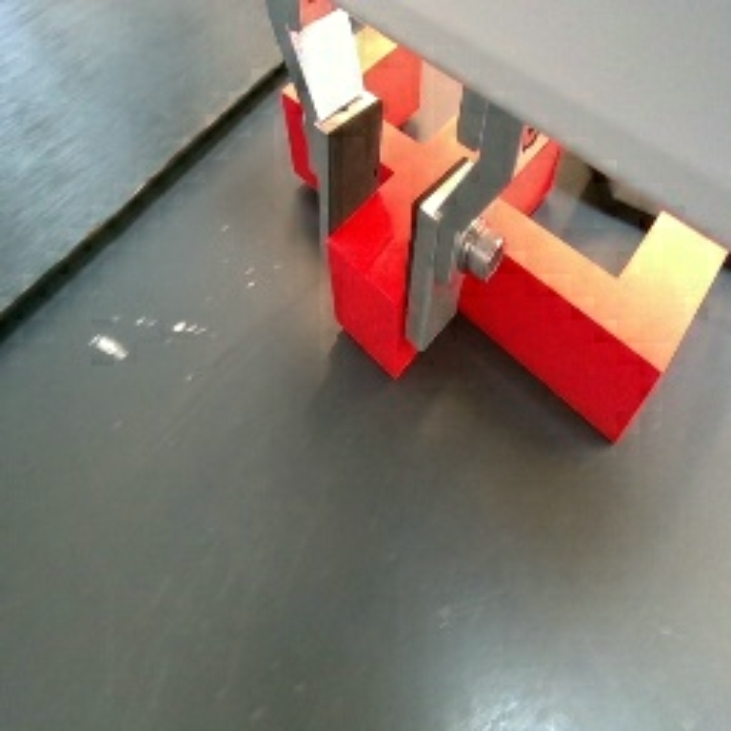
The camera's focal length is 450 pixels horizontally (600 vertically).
3D dist point (386, 24) to the dark worktop at (258, 543):
4.2 in
point (272, 703) to point (155, 578) straight line:
1.8 in
point (701, 312) depth from viewpoint:
6.3 in
point (503, 281) z distance from camera:
5.8 in
